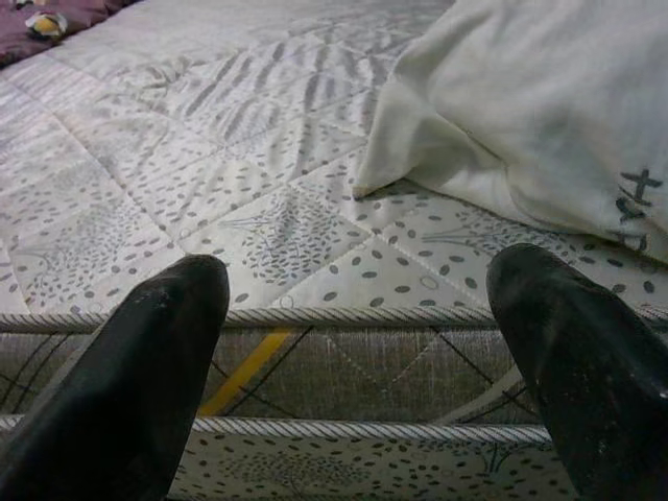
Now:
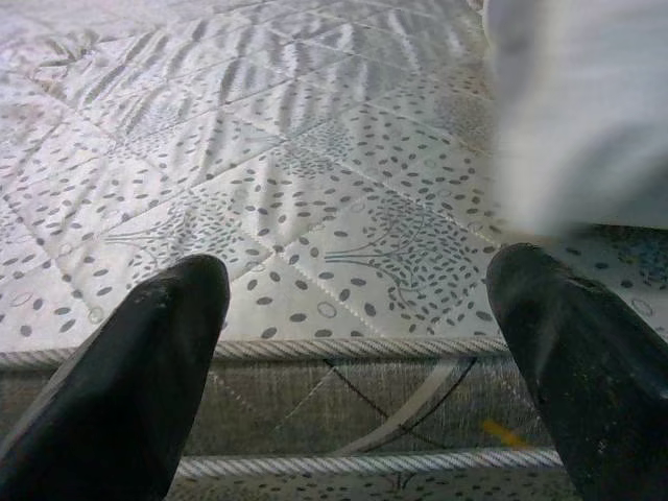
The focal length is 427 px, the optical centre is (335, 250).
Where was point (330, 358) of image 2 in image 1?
[435, 325]
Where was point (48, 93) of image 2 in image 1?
[152, 110]
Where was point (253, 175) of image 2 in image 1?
[344, 170]
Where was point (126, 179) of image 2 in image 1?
[230, 175]
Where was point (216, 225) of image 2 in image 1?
[316, 212]
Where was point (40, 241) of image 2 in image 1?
[162, 227]
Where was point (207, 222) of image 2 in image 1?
[308, 210]
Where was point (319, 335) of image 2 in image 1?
[424, 304]
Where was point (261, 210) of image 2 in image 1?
[356, 199]
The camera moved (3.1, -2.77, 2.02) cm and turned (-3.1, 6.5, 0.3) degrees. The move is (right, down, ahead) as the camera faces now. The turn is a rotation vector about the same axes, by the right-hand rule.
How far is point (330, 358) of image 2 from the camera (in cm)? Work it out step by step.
Match in image 1: (435, 325)
Lens distortion: small
Corrected for the turn = (435, 325) rotated by (3.1, -6.5, -0.3) degrees = (385, 300)
Shift in y = 300 − 358 = -58 px
Pixels from centre = 300 − 250 = 50 px
Depth = (focal length × move down − pixels from centre × move ahead) / shift = (427 × (-2.77) − 50 × 2.02) / (-58) = (-1182.79 − 101) / (-58) = -1283.79 / (-58) = 22.1 cm
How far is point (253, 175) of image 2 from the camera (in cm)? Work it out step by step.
Match in image 1: (344, 170)
Lens distortion: small
Corrected for the turn = (344, 170) rotated by (3.1, -6.5, -0.3) degrees = (295, 145)
Shift in x = 295 − 253 = 42 px
Pixels from centre = 295 − 335 = -40 px
Depth = (focal length × move right − pixels from centre × move ahead) / shift = (427 × 3.1 − (-40) × 2.02) / 42 = (1323.7 − (-80.8)) / 42 = 1404.5 / 42 = 33.4 cm
